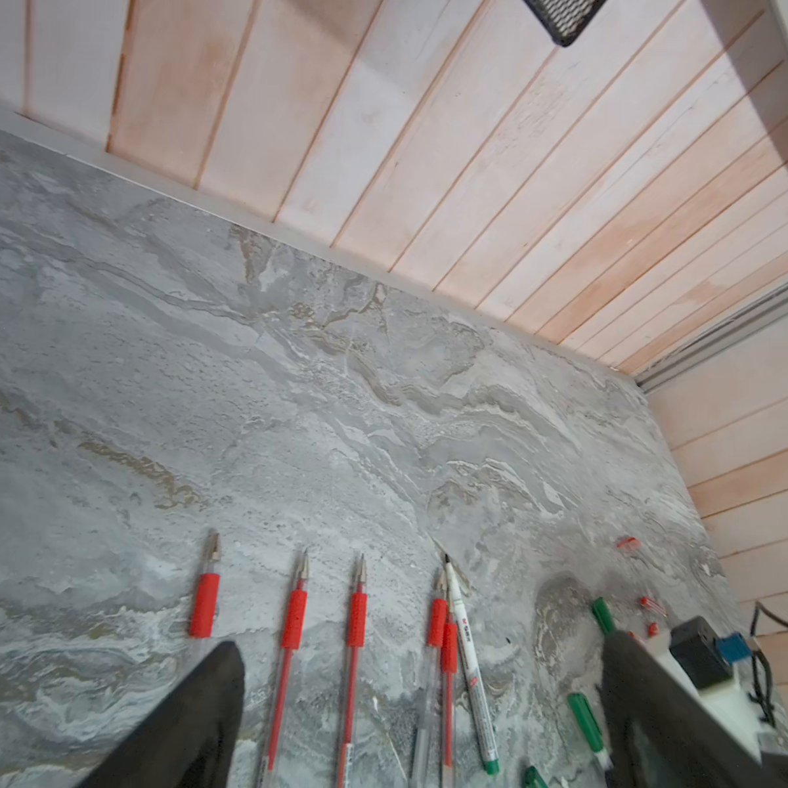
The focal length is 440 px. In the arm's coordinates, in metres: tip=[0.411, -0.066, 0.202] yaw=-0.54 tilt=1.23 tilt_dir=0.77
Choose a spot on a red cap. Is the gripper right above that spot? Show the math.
Red cap: pixel (437, 605)
Where the gripper would land: (194, 725)
Offset right in the picture: about 0.146 m
Offset up in the picture: about 0.074 m
Picture right, in the arm's axes = (cos(yaw), sin(yaw)) = (cos(-0.54), sin(-0.54)) = (0.858, -0.514)
Picture up, in the arm's axes = (-sin(yaw), cos(yaw)) = (0.514, 0.858)
Move = offset right * picture right + offset up * picture up = 0.146 * (0.858, -0.514) + 0.074 * (0.514, 0.858) = (0.163, -0.012) m
Goal = tip + move = (0.411, -0.066) + (0.163, -0.012) = (0.574, -0.078) m
Length of the move = sqrt(0.163^2 + (-0.012)^2) = 0.163 m
Lined up (within 0.02 m)? 0.163 >= 0.02, so no
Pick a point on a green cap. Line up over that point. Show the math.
Green cap: pixel (577, 701)
Where the gripper would land: (194, 725)
Offset right in the picture: about 0.296 m
Offset up in the picture: about 0.027 m
Picture right, in the arm's axes = (cos(yaw), sin(yaw)) = (cos(-0.54), sin(-0.54)) = (0.858, -0.514)
Picture up, in the arm's axes = (-sin(yaw), cos(yaw)) = (0.514, 0.858)
Move = offset right * picture right + offset up * picture up = 0.296 * (0.858, -0.514) + 0.027 * (0.514, 0.858) = (0.268, -0.129) m
Goal = tip + move = (0.411, -0.066) + (0.268, -0.129) = (0.679, -0.195) m
Length of the move = sqrt(0.268^2 + (-0.129)^2) = 0.297 m
Lined up to begin with (within 0.02 m)? 0.297 >= 0.02, so no
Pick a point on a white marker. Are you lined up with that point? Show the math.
White marker: pixel (481, 715)
Where the gripper would land: (194, 725)
Offset right in the picture: about 0.185 m
Offset up in the picture: about 0.013 m
Picture right, in the arm's axes = (cos(yaw), sin(yaw)) = (cos(-0.54), sin(-0.54)) = (0.858, -0.514)
Picture up, in the arm's axes = (-sin(yaw), cos(yaw)) = (0.514, 0.858)
Move = offset right * picture right + offset up * picture up = 0.185 * (0.858, -0.514) + 0.013 * (0.514, 0.858) = (0.165, -0.084) m
Goal = tip + move = (0.411, -0.066) + (0.165, -0.084) = (0.576, -0.150) m
Length of the move = sqrt(0.165^2 + (-0.084)^2) = 0.185 m
Lined up (within 0.02 m)? 0.185 >= 0.02, so no
